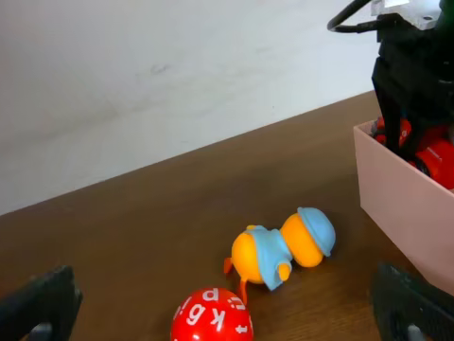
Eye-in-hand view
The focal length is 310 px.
For the gripper to line up with the red ball at pixel [212, 318], what vertical move in the gripper frame is needed, in cm? A rough figure will do. Answer in a sentence.
Answer:
I'd say 11cm down.
What's the left-right separation from the fingertips to the red ball at pixel [212, 318], in cm? A rough figure will do. Tell me briefly.
Answer:
Best guess: 1cm left.
